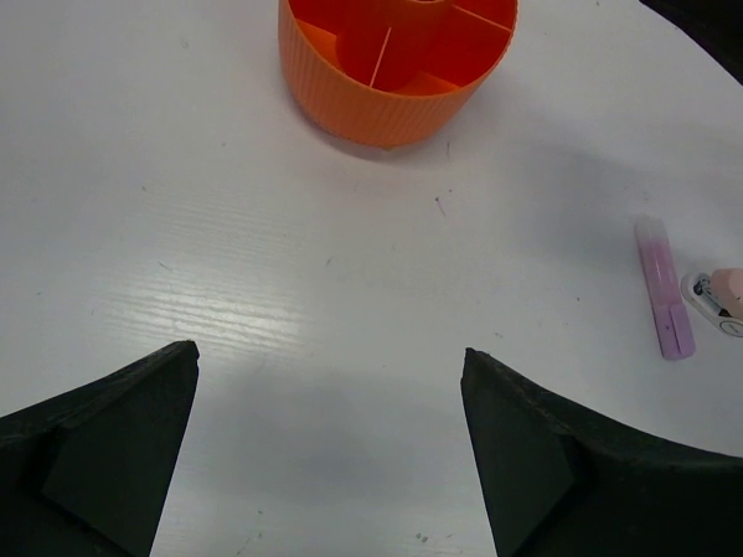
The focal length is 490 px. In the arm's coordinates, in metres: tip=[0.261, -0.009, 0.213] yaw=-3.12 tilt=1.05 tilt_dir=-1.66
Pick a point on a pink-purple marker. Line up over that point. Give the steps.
Pink-purple marker: at (677, 346)
Spot straight below the gripper: (283, 369)
Error right in the image ≈ 0.316 m
Error up in the image ≈ 0.021 m
Image right, in the arm's axes = (cos(yaw), sin(yaw)) = (cos(-3.12), sin(-3.12)) = (-1.000, -0.022)
Image up, in the arm's axes = (-sin(yaw), cos(yaw)) = (0.022, -1.000)
Move = error right × image right + error up × image up = 0.316 × (-1.000, -0.022) + 0.021 × (0.022, -1.000) = (-0.316, -0.028) m
Goal = tip + move = (0.261, -0.009) + (-0.316, -0.028) = (-0.055, -0.037) m
Length of the move = √((-0.316)² + (-0.028)²) = 0.317 m
Already lined up (within 0.02 m)? 0.317 ≥ 0.02, so no
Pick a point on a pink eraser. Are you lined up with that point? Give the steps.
Pink eraser: at (725, 279)
Spot straight below the gripper: (283, 369)
Error right in the image ≈ 0.339 m
Error up in the image ≈ 0.073 m
Image right, in the arm's axes = (cos(yaw), sin(yaw)) = (cos(-3.12), sin(-3.12)) = (-1.000, -0.022)
Image up, in the arm's axes = (-sin(yaw), cos(yaw)) = (0.022, -1.000)
Move = error right × image right + error up × image up = 0.339 × (-1.000, -0.022) + 0.073 × (0.022, -1.000) = (-0.337, -0.080) m
Goal = tip + move = (0.261, -0.009) + (-0.337, -0.080) = (-0.076, -0.089) m
Length of the move = √((-0.337)² + (-0.080)²) = 0.346 m
Lined up (within 0.02 m)? 0.346 ≥ 0.02, so no
